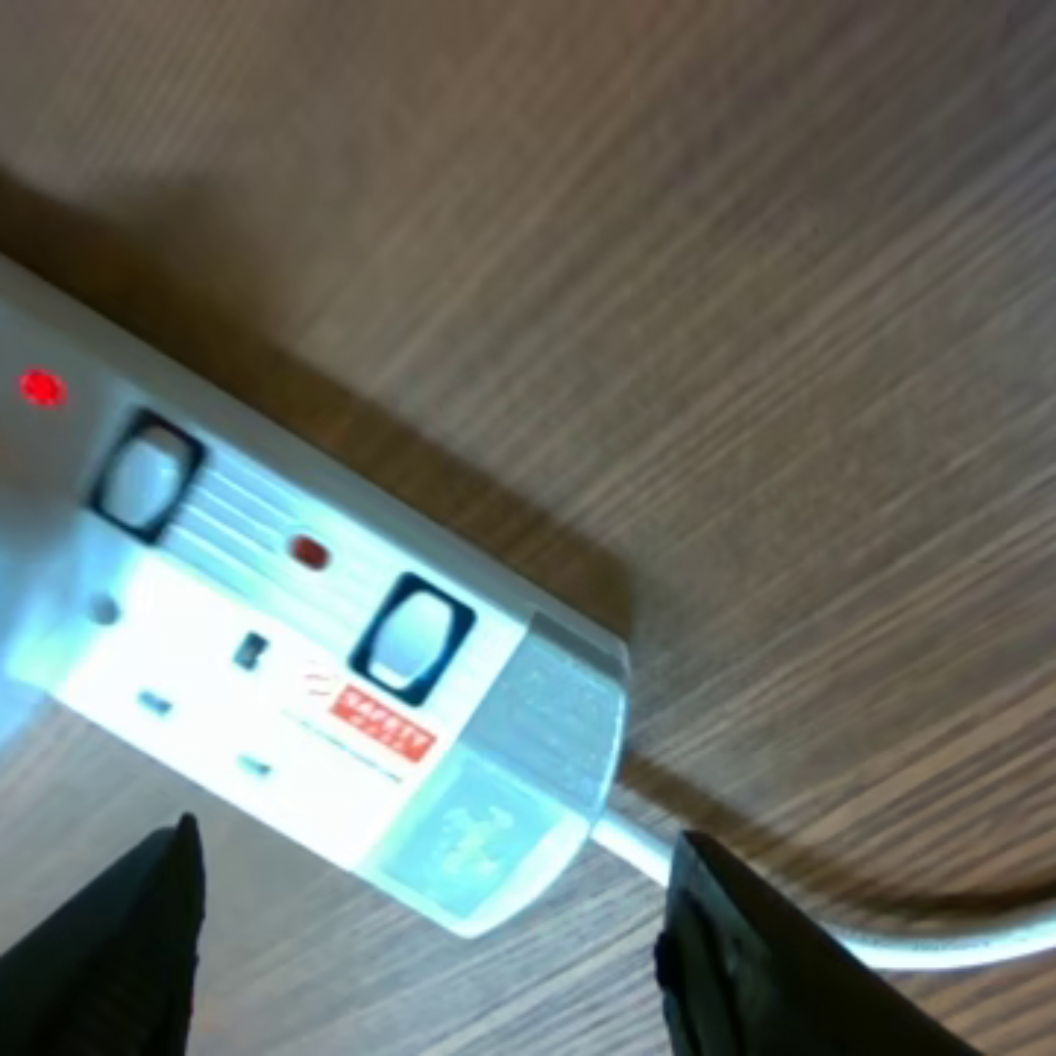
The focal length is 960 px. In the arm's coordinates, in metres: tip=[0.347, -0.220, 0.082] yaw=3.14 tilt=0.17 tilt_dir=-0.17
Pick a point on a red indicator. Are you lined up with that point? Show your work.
Red indicator: at (42, 385)
Going straight down, the gripper lands at: (520, 526)
Gap right in the picture: about -0.081 m
Gap up in the picture: about 0.028 m
Picture right, in the arm's axes = (cos(yaw), sin(yaw)) = (cos(3.14), sin(3.14)) = (-1.000, 0.002)
Picture up, in the arm's axes = (-sin(yaw), cos(yaw)) = (-0.002, -1.000)
Move = gap right * picture right + gap up * picture up = -0.081 * (-1.000, 0.002) + 0.028 * (-0.002, -1.000) = (0.081, -0.028) m
New position = tip + move = (0.347, -0.220) + (0.081, -0.028) = (0.428, -0.248) m
Length of the move = sqrt(0.081^2 + (-0.028)^2) = 0.086 m
Lined up (within 0.02 m)? 0.086 >= 0.02, so no
